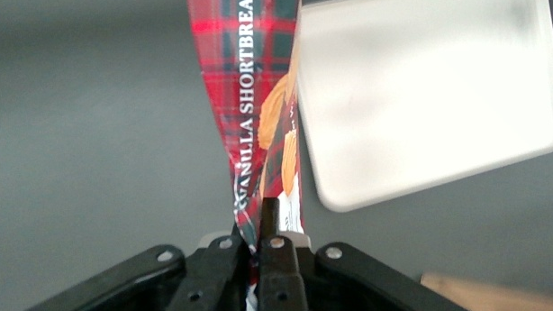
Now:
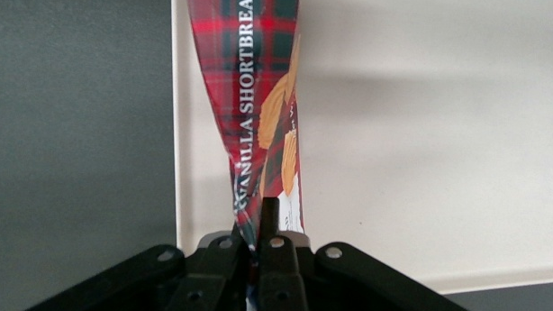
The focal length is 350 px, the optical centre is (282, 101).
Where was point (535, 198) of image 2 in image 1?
[503, 105]
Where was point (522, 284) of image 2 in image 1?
[512, 158]
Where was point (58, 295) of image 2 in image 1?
on the gripper
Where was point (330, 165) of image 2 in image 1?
[382, 111]
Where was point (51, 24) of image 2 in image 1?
hidden
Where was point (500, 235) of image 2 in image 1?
[489, 131]
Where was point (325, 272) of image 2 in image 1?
on the gripper
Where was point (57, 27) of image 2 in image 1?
hidden
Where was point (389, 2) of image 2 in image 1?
[390, 19]
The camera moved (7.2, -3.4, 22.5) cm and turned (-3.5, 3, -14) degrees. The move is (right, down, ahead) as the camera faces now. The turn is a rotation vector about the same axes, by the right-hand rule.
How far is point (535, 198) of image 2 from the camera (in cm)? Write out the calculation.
Same point in image 1: (503, 105)
Lens distortion: small
Corrected for the turn = (503, 105) rotated by (3.5, -3, 14) degrees = (473, 133)
Shift in y = 133 - 198 = -65 px
Pixels from centre = 133 - 101 = 32 px
Depth = (focal length * move down - pixels from centre * move ahead) / shift = (350 * (-3.4) - 32 * 22.5) / (-65) = (-1190 - 720) / (-65) = -1910 / (-65) = 29.4 cm
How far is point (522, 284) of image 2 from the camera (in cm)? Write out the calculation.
Same point in image 1: (512, 158)
Lens distortion: small
Corrected for the turn = (512, 158) rotated by (3.5, -3, 14) degrees = (467, 184)
Shift in y = 184 - 284 = -100 px
Pixels from centre = 184 - 101 = 83 px
Depth = (focal length * move down - pixels from centre * move ahead) / shift = (350 * (-3.4) - 83 * 22.5) / (-100) = (-1190 - 1867.5) / (-100) = -3057.5 / (-100) = 30.6 cm
